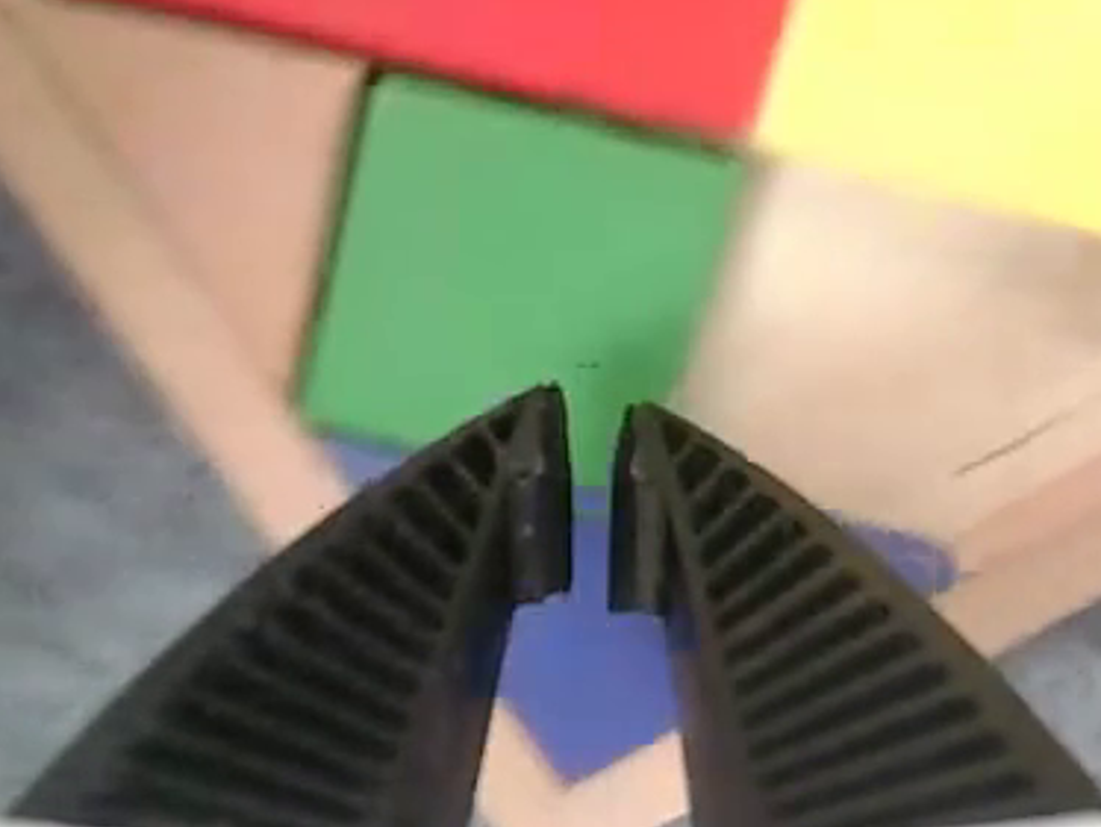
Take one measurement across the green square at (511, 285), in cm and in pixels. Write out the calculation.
Real size ≈ 3.5 cm
Endpoints: (337, 246), (693, 327)
Apparent size = sqrt((693 - 337)^2 + (327 - 246)^2) = 365 px
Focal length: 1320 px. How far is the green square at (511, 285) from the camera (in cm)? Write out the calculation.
Depth = focal length * real size / apparent size = 1320 * 3.5 / 365 = 12.7 cm
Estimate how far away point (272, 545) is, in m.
0.146
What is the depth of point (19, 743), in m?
0.151
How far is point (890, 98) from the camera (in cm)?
12.6
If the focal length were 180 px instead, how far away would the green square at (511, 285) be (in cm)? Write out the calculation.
Depth = focal length * real size / apparent size = 180 * 3.5 / 365 = 1.7 cm
